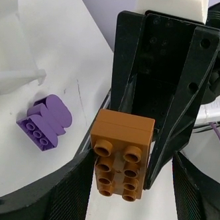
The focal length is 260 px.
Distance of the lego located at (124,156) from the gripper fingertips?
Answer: 12 millimetres
